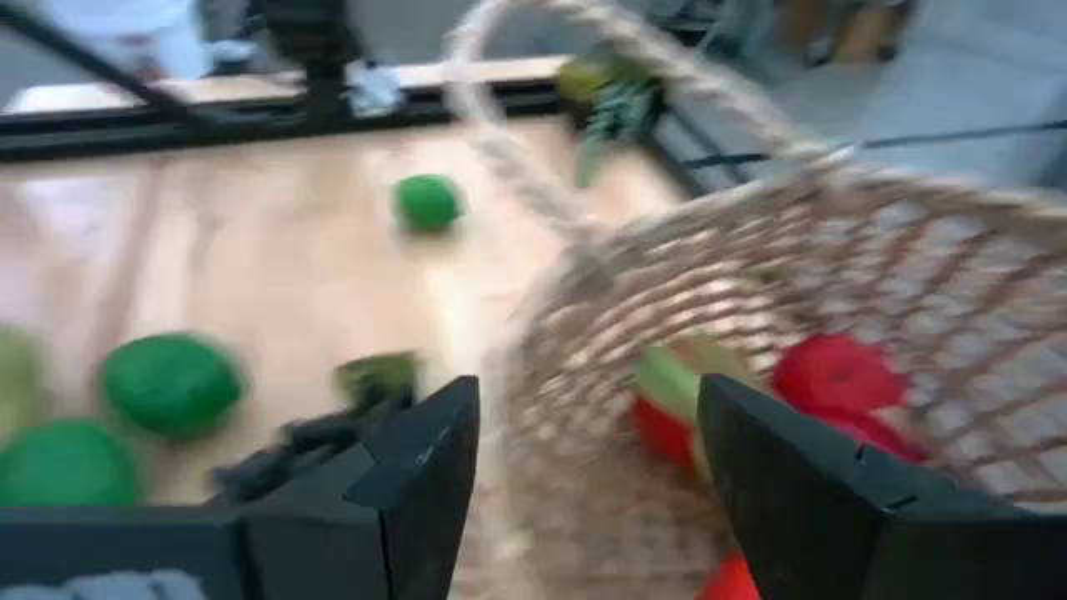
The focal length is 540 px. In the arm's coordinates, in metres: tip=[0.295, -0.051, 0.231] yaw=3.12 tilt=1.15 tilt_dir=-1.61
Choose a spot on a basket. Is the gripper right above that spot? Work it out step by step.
Basket: at (906, 259)
Spot straight below the gripper: below the image
Gap right in the image ≈ 0.177 m
Gap up in the image ≈ 0.139 m
Image right, in the arm's axes = (cos(yaw), sin(yaw)) = (cos(3.12), sin(3.12)) = (-1.000, 0.022)
Image up, in the arm's axes = (-sin(yaw), cos(yaw)) = (-0.022, -1.000)
Move = gap right × image right + gap up × image up = 0.177 × (-1.000, 0.022) + 0.139 × (-0.022, -1.000) = (-0.180, -0.135) m
New position = tip + move = (0.295, -0.051) + (-0.180, -0.135) = (0.115, -0.186) m
Length of the move = √((-0.180)² + (-0.135)²) = 0.225 m
Lined up (within 0.02 m)? 0.225 ≥ 0.02, so no
